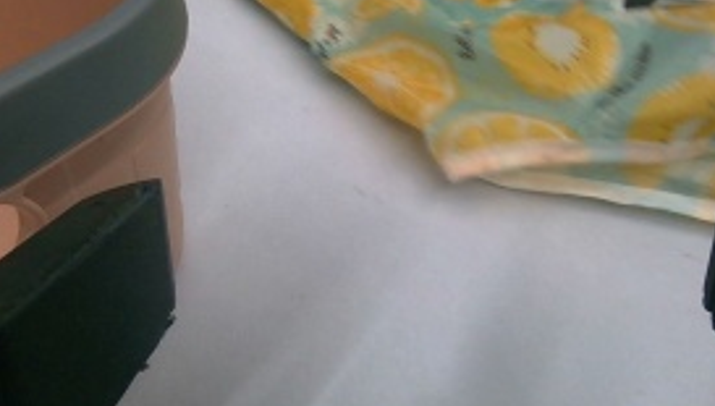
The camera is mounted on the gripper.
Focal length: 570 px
Which is nearer to us in this shot, pixel 438,192 or the cloth bag near 512,45? Format: JSON Answer: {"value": "pixel 438,192"}
Need the farther of pixel 394,124 and pixel 388,231 from the camera. Format: JSON Answer: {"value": "pixel 394,124"}
Now find how far pixel 438,192 is from the cloth bag near 512,45. Answer in inches. Format: JSON Answer: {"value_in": 3.1}
Tell me whether pixel 381,106 is closer to the camera than pixel 333,313. Format: JSON Answer: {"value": false}
i need the depth for pixel 488,216
Answer in inches. Format: JSON Answer: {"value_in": 7.4}
Estimate depth: pixel 210,95. Answer in inches. Format: JSON Answer: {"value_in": 8.3}
Estimate the distance that separates pixel 381,106 and pixel 210,95. Answer in inches. Format: JSON Answer: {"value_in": 2.5}
Report the point-to-point distance between pixel 388,231 and pixel 488,216. Answer in inches. Format: JSON Answer: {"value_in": 1.4}
